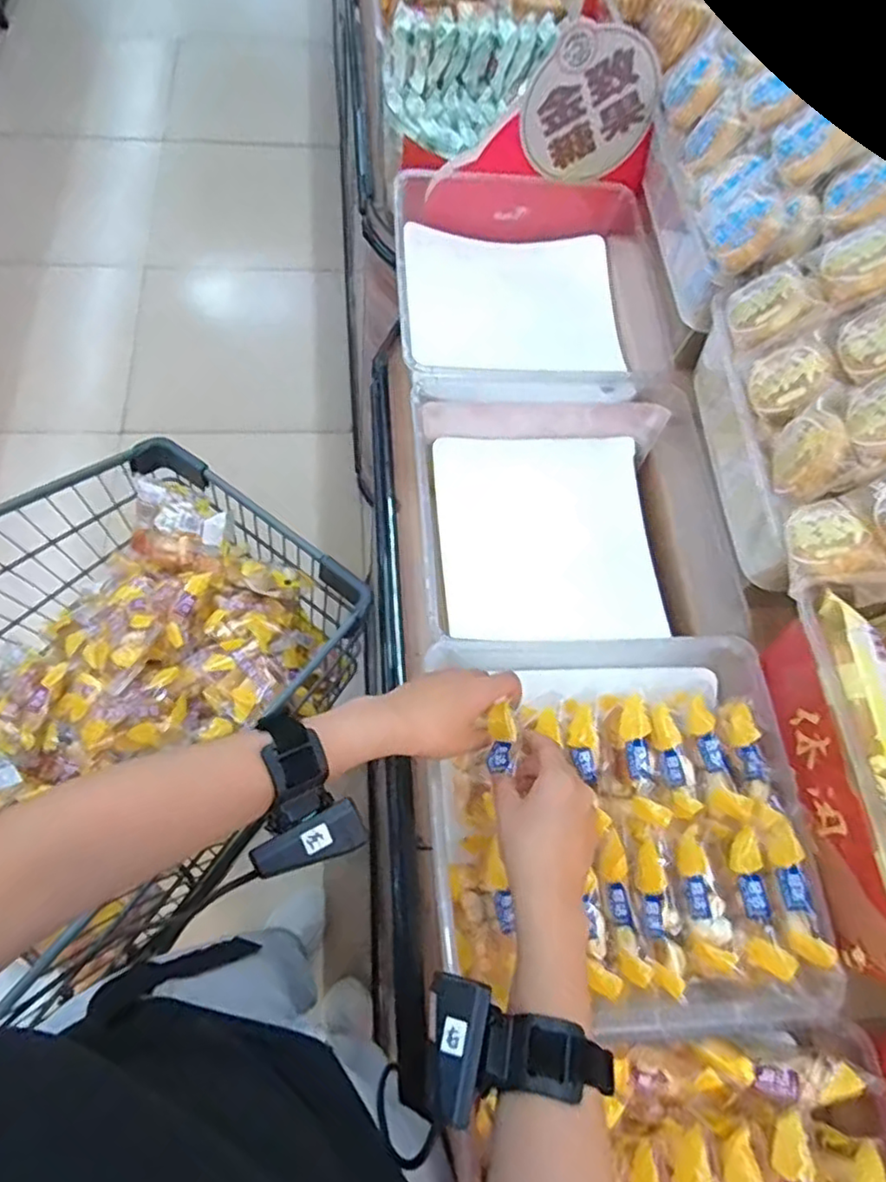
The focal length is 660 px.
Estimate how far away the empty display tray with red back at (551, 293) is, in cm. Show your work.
Endpoints: (401, 296), (665, 296)
Physical span ≈ 32.9 cm
Span in pixels = 665 - 401 = 264 px
Depth = focal length * physical span / span in pixels = 660 * 32.9 / 264 = 82.2 cm
